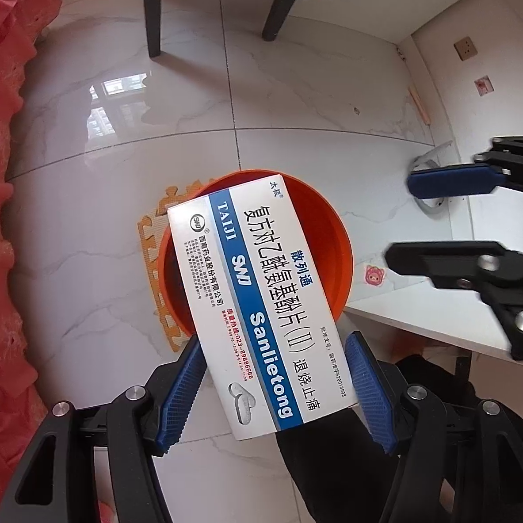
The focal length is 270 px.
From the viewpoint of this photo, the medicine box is 10.1 cm away.
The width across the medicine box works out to 5.1 cm.
